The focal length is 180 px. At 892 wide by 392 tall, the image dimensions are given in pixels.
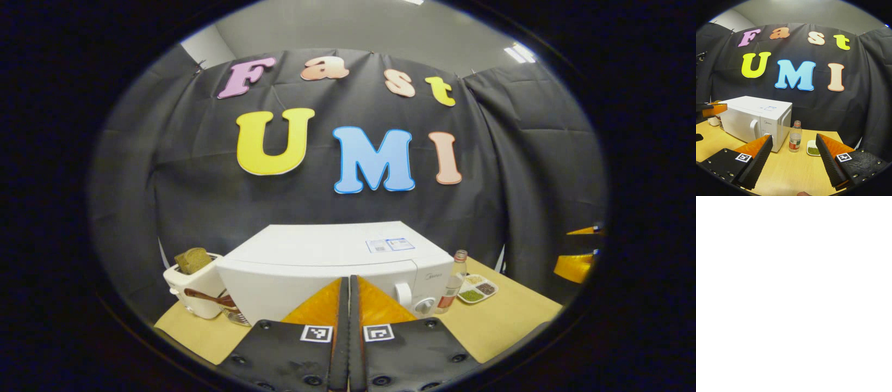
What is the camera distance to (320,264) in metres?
0.26

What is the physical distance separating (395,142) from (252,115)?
684mm

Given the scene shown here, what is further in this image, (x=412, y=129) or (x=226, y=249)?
(x=412, y=129)

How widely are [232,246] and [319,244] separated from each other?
52.7 cm

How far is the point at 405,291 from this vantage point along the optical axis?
0.23 m

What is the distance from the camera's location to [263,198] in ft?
2.12

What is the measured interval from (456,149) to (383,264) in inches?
34.52

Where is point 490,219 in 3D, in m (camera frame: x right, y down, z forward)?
(0.858, 0.141, 0.785)

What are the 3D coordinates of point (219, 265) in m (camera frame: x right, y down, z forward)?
(-0.230, 0.134, 0.224)

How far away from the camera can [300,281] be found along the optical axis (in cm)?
22.9

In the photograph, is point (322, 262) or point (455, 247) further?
point (455, 247)

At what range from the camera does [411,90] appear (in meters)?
0.80

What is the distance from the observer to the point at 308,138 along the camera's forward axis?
68.3cm

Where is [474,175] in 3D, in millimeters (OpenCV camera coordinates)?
(713, -148, 788)

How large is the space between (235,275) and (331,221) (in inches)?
19.41

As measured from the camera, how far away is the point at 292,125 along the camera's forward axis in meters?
0.66

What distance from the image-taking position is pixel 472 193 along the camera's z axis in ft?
2.54

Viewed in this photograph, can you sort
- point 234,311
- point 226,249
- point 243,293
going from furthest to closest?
1. point 226,249
2. point 234,311
3. point 243,293

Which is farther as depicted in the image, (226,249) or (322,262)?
(226,249)

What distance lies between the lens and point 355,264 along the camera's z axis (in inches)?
10.36

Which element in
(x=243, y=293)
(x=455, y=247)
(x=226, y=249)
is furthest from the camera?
(x=455, y=247)

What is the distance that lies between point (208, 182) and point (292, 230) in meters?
0.51

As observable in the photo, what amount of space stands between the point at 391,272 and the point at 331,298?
0.540ft
